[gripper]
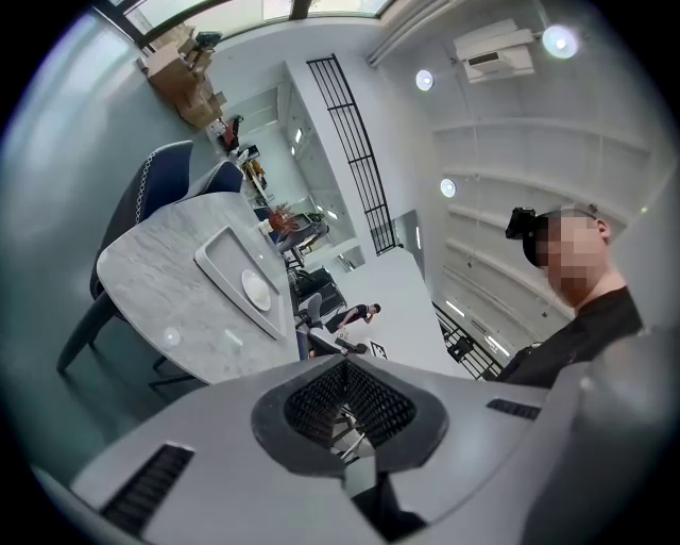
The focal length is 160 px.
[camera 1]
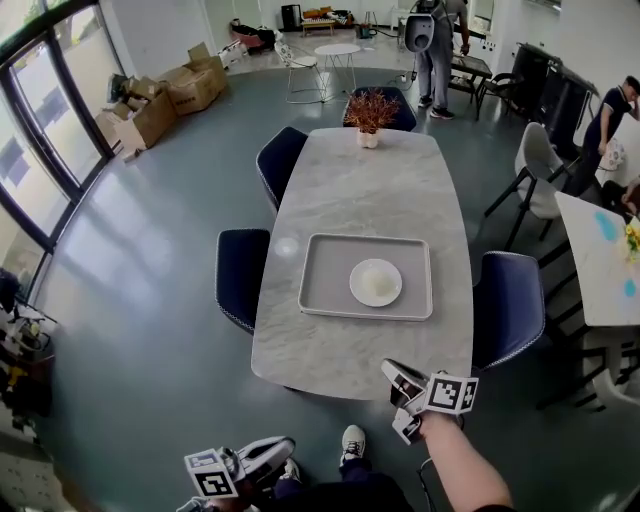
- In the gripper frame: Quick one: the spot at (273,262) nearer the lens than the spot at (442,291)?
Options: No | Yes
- Yes
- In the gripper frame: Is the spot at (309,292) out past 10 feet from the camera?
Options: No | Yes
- Yes
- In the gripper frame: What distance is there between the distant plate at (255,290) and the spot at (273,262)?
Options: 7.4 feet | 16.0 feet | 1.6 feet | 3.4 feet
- 1.6 feet
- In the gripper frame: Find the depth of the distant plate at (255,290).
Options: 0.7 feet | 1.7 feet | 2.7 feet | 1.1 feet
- 1.7 feet
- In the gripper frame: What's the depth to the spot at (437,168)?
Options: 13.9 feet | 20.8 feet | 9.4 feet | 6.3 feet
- 13.9 feet
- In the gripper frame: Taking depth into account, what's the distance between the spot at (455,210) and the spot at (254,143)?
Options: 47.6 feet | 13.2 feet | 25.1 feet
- 25.1 feet
